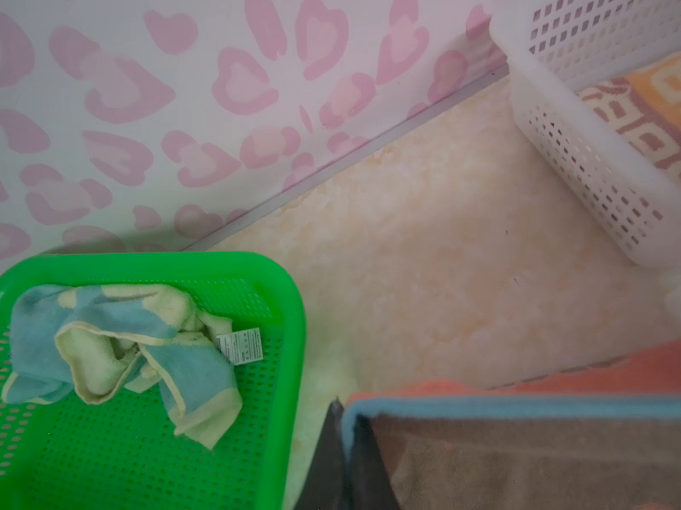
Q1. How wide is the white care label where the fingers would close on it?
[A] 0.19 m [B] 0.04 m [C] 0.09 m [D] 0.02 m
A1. [B]

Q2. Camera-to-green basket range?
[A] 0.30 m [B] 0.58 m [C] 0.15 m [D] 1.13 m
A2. [A]

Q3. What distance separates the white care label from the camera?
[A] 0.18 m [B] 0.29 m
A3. [B]

